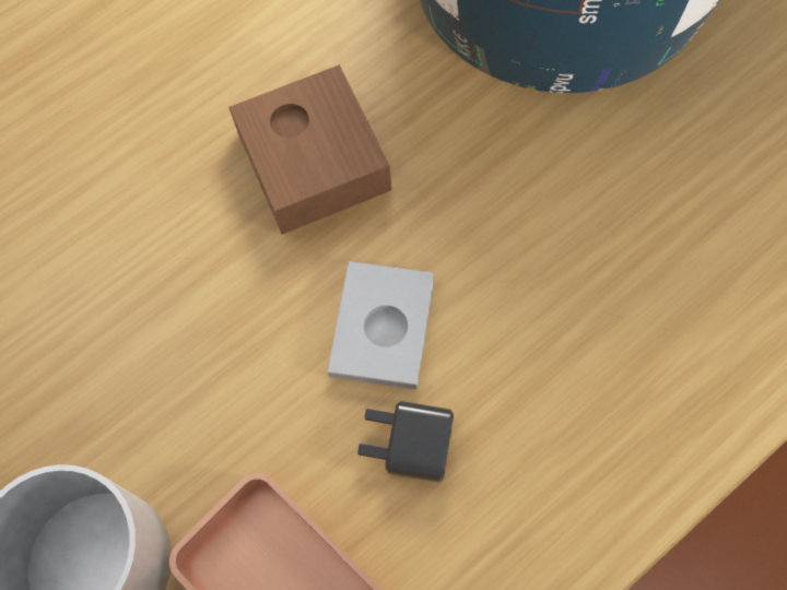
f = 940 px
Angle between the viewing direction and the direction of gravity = 22 deg
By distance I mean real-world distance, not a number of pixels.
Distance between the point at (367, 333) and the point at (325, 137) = 0.134 meters
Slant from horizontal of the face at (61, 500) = 89 deg
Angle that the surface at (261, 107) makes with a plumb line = 90 deg
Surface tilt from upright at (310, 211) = 0 deg
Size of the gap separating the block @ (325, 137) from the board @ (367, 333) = 0.042 meters
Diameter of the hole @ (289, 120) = 0.026 meters
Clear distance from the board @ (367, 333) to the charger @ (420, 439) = 0.013 meters
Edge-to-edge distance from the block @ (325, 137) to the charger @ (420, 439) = 0.139 meters
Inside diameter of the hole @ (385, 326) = 0.028 meters
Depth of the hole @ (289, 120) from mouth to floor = 0.006 meters
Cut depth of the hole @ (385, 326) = 0.007 meters
